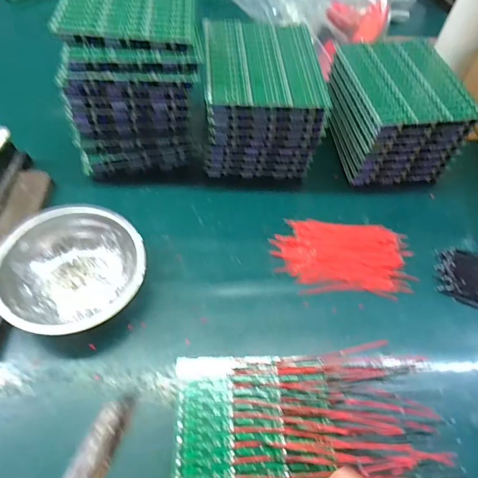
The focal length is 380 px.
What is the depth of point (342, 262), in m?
0.407
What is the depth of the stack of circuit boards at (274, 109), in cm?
45.9
